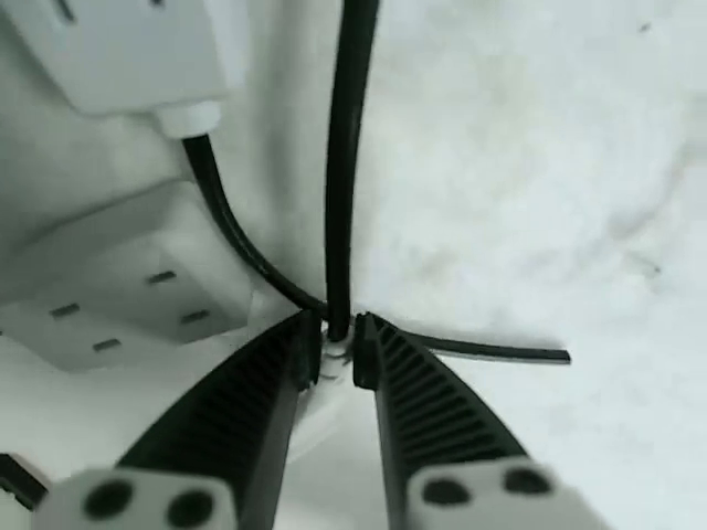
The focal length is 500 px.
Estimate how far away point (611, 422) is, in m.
0.169
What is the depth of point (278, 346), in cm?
11.4
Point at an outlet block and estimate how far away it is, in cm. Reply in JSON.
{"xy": [111, 297], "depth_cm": 9.9}
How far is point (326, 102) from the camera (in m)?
0.095
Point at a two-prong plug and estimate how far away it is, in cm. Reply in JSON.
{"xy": [333, 351], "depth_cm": 12.8}
